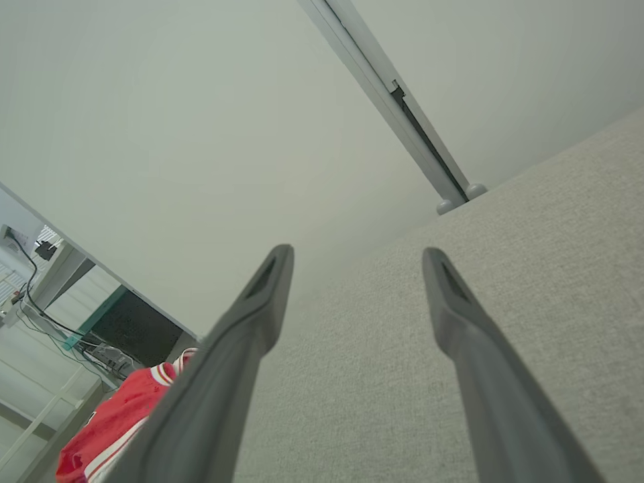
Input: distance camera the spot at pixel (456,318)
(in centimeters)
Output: 7.6 centimeters.
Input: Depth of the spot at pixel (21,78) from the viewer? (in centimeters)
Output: 77.5 centimeters.
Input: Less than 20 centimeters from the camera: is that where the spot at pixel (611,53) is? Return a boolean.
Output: False
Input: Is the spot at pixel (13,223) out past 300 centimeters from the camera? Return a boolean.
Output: False
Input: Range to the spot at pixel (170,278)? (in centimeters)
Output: 105.3 centimeters.
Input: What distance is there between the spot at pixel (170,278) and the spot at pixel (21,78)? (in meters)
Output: 0.591 meters.
